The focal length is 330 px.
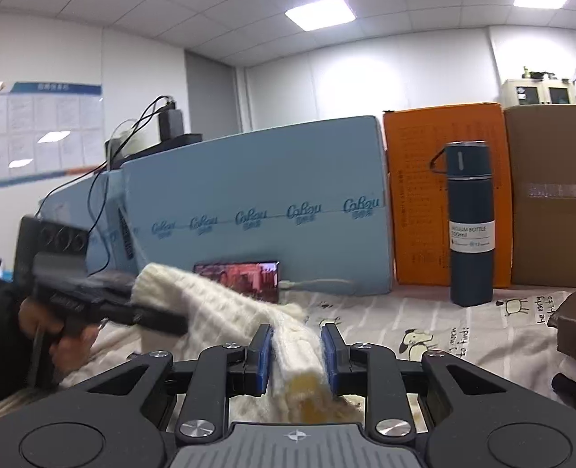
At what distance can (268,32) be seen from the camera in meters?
3.262

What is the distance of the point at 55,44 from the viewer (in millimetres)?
1896

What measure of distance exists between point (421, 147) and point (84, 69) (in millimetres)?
2905

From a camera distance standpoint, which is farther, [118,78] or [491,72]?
[491,72]

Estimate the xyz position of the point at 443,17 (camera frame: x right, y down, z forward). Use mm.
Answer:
(1712, -2465, 2877)

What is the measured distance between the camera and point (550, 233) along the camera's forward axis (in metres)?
0.388

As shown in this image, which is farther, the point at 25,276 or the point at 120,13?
the point at 120,13

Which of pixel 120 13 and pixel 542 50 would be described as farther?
pixel 542 50

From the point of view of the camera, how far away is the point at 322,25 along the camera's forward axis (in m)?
3.130

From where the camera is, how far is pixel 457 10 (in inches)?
104.00

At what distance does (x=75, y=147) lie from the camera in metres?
2.222

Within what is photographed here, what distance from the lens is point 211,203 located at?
1.799ft

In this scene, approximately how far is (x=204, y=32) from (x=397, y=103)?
2332 mm

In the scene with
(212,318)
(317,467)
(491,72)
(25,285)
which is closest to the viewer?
(317,467)

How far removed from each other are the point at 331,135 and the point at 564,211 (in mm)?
377

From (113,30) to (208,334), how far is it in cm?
339.9

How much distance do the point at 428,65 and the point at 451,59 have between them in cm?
30.2

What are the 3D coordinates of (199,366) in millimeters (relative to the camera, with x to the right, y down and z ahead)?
(-25, 37, 86)

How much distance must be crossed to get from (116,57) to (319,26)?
2.133 metres

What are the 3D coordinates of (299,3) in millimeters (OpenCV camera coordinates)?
(98, -2227, 2659)

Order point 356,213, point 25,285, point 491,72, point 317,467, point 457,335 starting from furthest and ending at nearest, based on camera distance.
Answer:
point 491,72 > point 356,213 > point 457,335 > point 25,285 > point 317,467

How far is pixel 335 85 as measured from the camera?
12.606ft

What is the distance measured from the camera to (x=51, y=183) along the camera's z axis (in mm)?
2032
